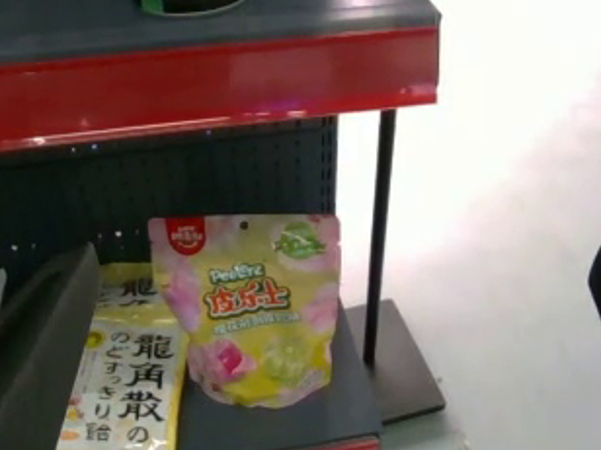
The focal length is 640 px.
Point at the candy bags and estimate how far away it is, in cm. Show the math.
Position in the image: (246, 308)
Opposite edges: (172, 311), (338, 311)
Span in the image = 338 - 172 = 166 px
Actual span ~ 15.5 cm
Depth = focal length * actual span / span in the image = 640 * 15.5 / 166 = 59.8 cm
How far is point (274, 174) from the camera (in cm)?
75.1
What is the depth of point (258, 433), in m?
0.64
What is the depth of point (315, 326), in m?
0.61
